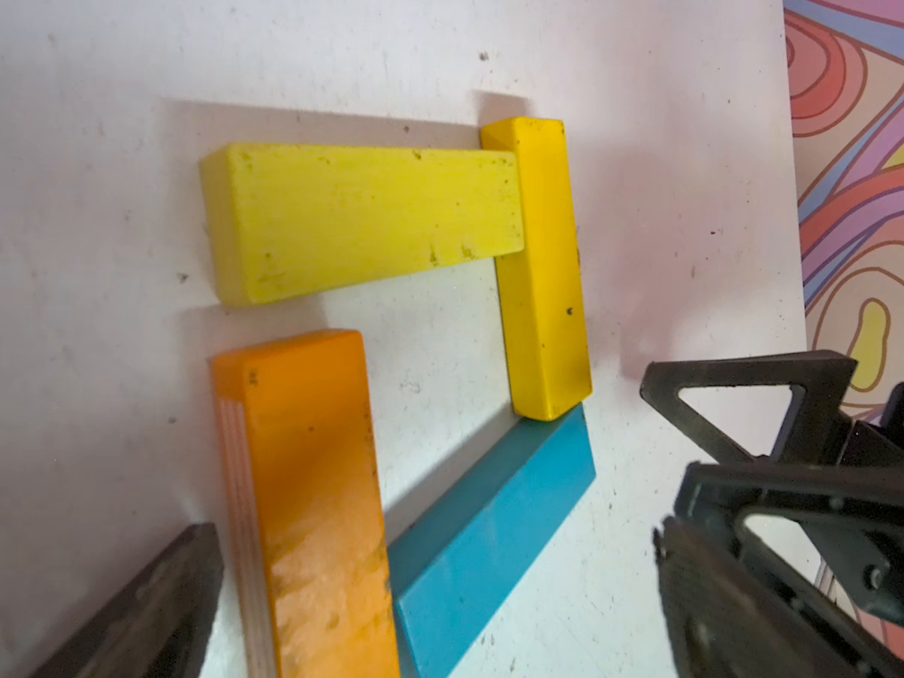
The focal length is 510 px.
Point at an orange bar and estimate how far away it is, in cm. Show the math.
Pixel: (294, 408)
Opposite edges: (232, 542), (383, 524)
Size in the image = sqrt((383 - 232)**2 + (542 - 524)**2) = 152 px
Physical size ~ 3.1 cm
Distance from the camera = focal length * physical size / size in the image = 510 * 3.1 / 152 = 10.4 cm
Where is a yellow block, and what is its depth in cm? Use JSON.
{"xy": [319, 216], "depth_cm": 10.2}
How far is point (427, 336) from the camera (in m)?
0.141
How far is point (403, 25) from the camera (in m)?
0.137
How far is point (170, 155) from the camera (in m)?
0.095
